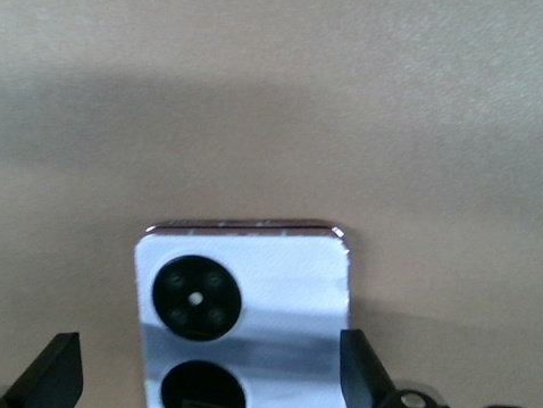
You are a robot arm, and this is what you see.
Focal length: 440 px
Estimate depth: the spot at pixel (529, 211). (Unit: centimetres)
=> 15.3 cm
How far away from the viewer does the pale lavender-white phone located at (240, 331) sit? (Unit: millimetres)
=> 152 mm
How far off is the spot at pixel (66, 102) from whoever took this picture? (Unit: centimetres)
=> 15.3 cm
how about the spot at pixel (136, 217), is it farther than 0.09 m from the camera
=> yes
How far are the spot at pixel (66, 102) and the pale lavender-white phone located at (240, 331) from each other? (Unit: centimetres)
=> 10.2 cm
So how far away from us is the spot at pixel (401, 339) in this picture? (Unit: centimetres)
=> 16.8 cm
